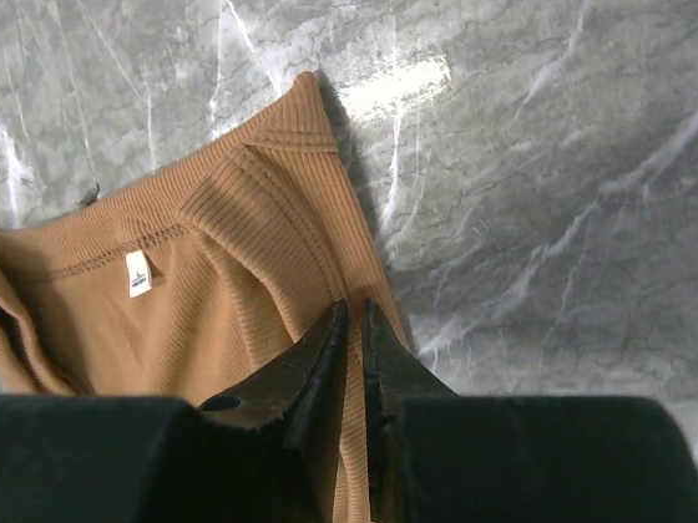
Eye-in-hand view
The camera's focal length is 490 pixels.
the point at column 509, row 209 camera distance (inches): 5.3
greater camera distance (the point at column 90, row 199, the point at column 611, row 100): point at column 90, row 199
straight-line distance the point at column 19, row 466 to the point at column 509, row 209 (inches): 4.9
the point at column 683, row 160 z distance from camera (inches): 4.5
the point at column 293, row 445 range from camera (inches): 3.1
camera depth of the point at column 19, row 466 (inches): 1.3
distance between the point at column 90, row 199 and the point at column 293, row 445 (inches): 5.8
measured depth of the point at column 365, row 128 (inches): 5.5
